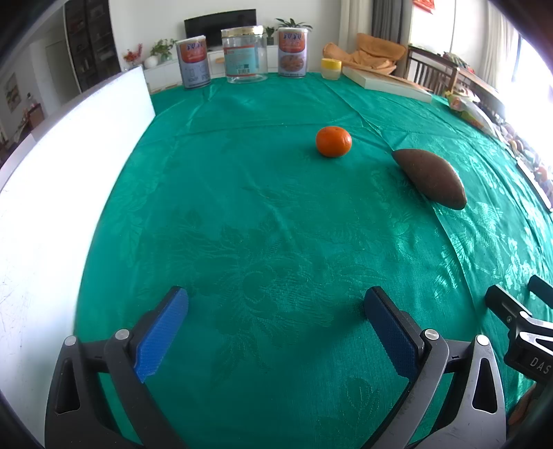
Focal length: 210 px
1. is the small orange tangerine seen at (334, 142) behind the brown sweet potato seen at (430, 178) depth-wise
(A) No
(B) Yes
B
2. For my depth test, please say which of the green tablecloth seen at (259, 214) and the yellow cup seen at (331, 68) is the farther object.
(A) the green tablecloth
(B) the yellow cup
B
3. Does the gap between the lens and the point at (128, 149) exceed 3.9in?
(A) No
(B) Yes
B
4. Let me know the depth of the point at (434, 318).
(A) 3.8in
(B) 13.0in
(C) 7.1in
A
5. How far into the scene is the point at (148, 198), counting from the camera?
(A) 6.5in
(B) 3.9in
A
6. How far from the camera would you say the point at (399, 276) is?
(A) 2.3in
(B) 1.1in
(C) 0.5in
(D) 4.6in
D
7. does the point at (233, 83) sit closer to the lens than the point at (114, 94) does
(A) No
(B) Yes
A
